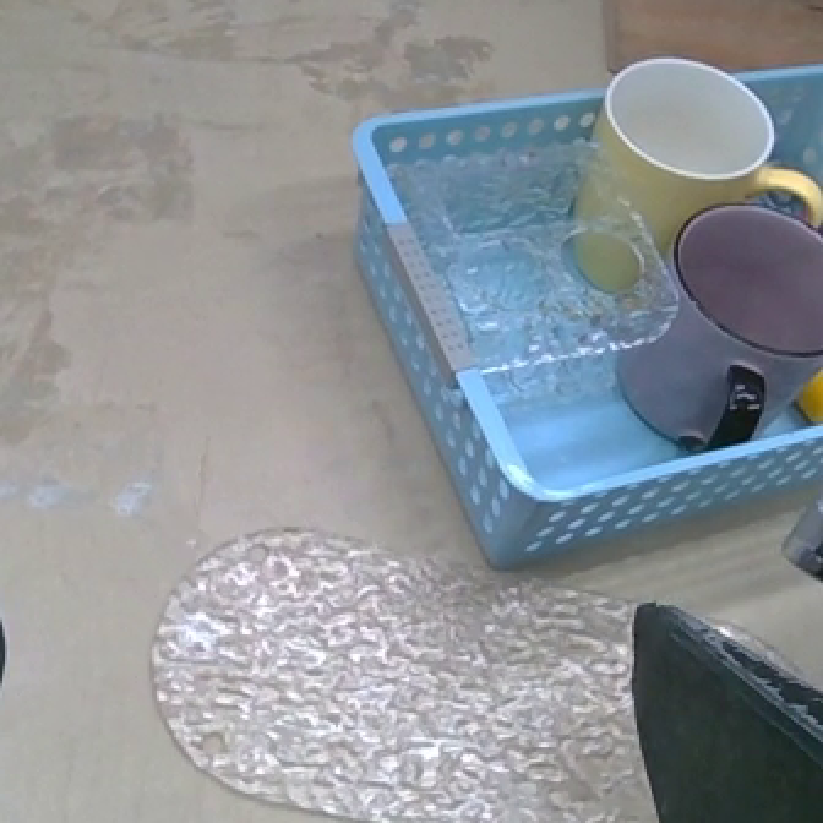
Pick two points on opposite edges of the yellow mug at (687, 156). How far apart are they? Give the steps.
Real size ≈ 9.5 cm
Edges: (580, 192), (773, 129)
Apparent size = √((773 − 580)² + (192 − 129)²) = 203 px
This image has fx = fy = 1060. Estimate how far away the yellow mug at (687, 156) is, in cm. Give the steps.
Depth = focal length × real size ÷ apparent size = 1060 × 9.5 ÷ 203 = 49.6 cm
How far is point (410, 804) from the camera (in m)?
0.416
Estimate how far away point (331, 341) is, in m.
0.528
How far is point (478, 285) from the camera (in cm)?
53.7
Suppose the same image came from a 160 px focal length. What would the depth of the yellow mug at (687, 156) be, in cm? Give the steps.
Depth = focal length × real size ÷ apparent size = 160 × 9.5 ÷ 203 = 7.5 cm
